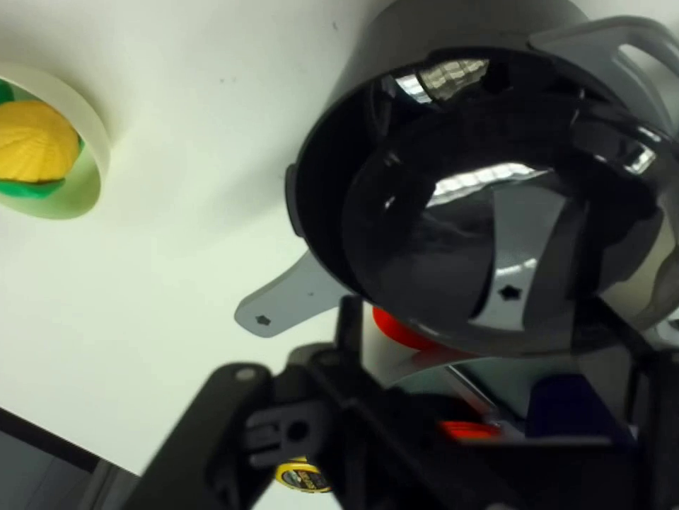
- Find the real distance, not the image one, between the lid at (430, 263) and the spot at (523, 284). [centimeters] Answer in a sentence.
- The actual distance between the lid at (430, 263) and the spot at (523, 284) is close to 3.1 centimeters.
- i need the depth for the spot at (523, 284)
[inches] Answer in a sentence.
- Measured from the camera, the spot at (523, 284) is 6.6 inches away.
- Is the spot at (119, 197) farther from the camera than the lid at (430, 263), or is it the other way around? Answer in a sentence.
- Seen from the camera, of the spot at (119, 197) and the lid at (430, 263) the further one is the spot at (119, 197).
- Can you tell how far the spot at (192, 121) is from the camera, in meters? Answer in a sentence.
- The z-distance from the camera to the spot at (192, 121) is 0.262 meters.
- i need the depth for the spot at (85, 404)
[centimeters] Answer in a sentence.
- The spot at (85, 404) lies at roughly 52.3 centimeters from the camera.
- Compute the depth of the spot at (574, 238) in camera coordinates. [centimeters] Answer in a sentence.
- The range from the camera to the spot at (574, 238) is 15.2 centimeters.
